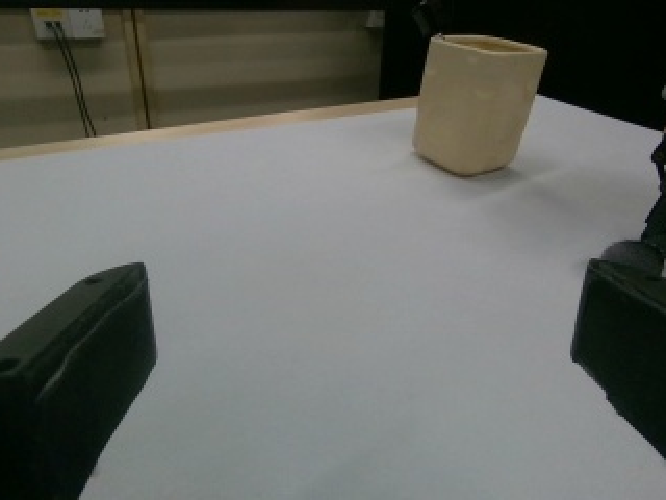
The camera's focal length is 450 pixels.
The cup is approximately 95 mm in width.
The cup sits 363 mm from the camera.
